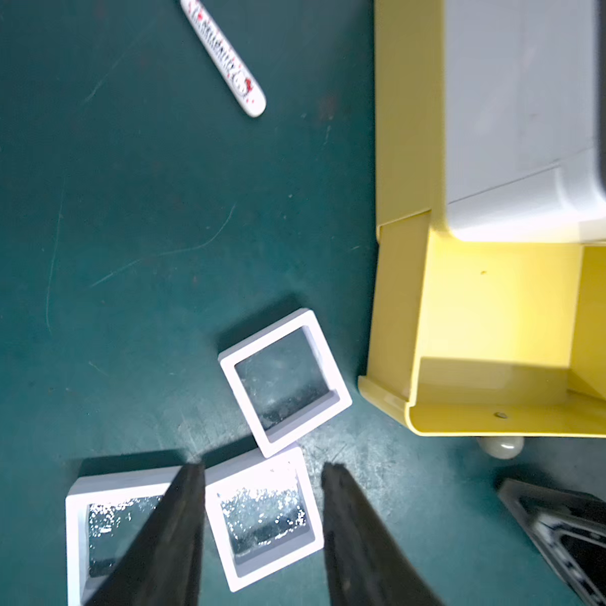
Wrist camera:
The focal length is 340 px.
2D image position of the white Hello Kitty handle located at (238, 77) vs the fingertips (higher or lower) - Higher
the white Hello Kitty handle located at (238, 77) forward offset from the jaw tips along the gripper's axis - 7.7 in
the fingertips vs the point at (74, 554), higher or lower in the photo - Higher
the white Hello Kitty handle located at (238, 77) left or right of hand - Left
